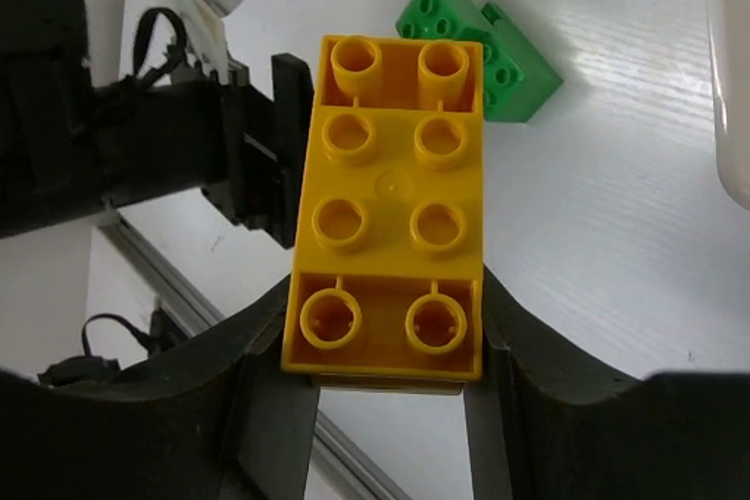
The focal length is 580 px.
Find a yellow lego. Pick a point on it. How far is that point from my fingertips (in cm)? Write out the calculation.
Where the fingertips would meet: pixel (393, 267), depth ≈ 14.9 cm
Yellow lego: pixel (384, 299), depth ≈ 9.4 cm
Forward = object depth − fingertip depth = 9.4 − 14.9 = -5.5 cm
Right of the fingertips ≈ 0.1 cm
Down from the fingertips ≈ -0.2 cm
Straight-line distance = √(forward² + right² + down²) = √((-5.5)² + 0.1² + (-0.2)²) = 5.5 cm
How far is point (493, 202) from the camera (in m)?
0.335
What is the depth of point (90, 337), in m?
0.787
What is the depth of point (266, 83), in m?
0.480
